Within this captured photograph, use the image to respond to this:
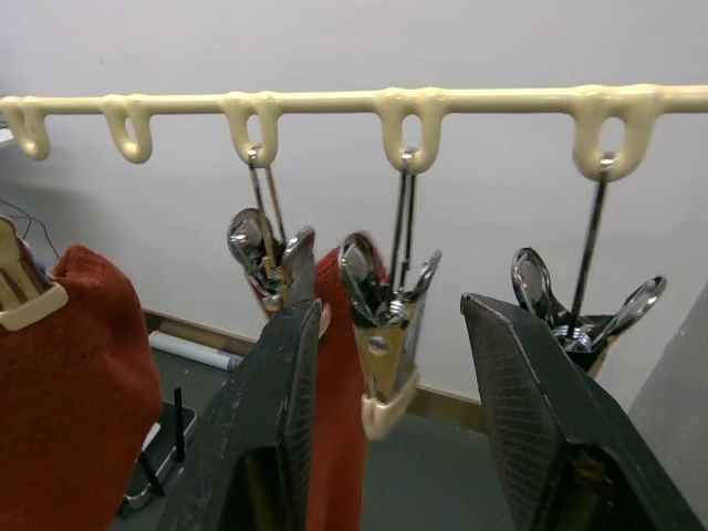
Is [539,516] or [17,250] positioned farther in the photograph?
[17,250]

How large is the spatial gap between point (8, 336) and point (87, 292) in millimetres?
33

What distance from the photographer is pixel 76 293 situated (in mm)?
188

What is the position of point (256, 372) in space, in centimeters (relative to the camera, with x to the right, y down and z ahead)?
(-1.6, 1.8, 7.1)

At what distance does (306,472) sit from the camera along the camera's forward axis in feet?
0.241

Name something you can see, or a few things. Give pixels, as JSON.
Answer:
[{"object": "adjoining clip", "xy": [384, 328]}]

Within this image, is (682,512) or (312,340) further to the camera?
(312,340)

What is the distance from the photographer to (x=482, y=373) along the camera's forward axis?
0.315 ft

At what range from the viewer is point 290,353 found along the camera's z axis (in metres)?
0.075

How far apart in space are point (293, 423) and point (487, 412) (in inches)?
1.82

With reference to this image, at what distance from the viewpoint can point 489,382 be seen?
0.293ft

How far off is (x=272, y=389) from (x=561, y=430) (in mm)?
43

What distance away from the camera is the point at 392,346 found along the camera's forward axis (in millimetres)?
172

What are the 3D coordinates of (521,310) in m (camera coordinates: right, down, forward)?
(0.034, 0.010, 0.087)

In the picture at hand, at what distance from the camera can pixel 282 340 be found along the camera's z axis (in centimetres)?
7.9

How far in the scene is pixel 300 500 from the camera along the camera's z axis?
6.8cm
